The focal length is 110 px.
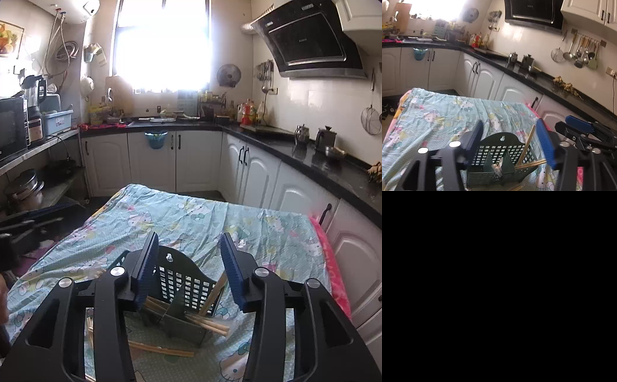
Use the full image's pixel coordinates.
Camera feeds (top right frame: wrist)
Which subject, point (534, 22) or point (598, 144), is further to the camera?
point (534, 22)

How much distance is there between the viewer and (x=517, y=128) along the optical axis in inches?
20.81

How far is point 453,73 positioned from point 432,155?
159.5 cm

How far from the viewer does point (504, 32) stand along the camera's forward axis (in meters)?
1.592

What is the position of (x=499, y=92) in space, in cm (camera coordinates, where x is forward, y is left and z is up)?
(102.5, -0.2, 2.6)

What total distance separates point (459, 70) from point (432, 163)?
154.9 cm

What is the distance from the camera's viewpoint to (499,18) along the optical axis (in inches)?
63.72

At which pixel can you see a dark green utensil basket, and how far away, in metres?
[497, 160], 0.285 metres

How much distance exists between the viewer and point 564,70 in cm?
108.9

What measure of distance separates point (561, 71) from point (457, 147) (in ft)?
4.274

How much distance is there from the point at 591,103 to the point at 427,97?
1331 mm

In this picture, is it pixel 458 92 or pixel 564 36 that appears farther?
pixel 458 92

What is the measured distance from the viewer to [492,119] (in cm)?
52.9

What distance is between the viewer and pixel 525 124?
579 millimetres

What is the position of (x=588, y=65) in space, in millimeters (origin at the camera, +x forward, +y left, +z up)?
(856, -883, 305)

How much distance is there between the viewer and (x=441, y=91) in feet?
4.875

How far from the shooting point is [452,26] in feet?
4.936

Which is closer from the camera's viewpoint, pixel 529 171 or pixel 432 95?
pixel 529 171
